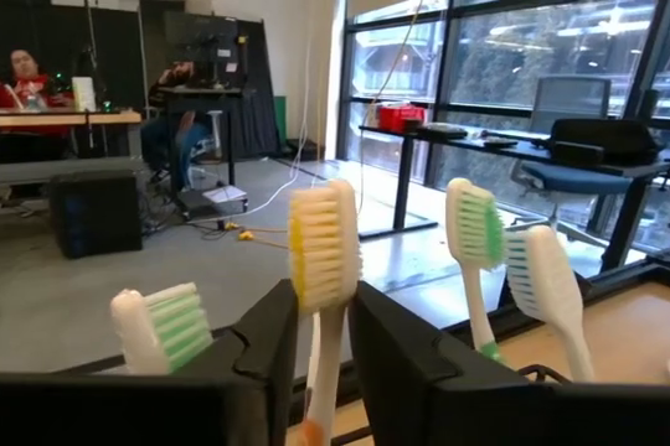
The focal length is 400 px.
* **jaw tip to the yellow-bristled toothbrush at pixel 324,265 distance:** 1.6 cm
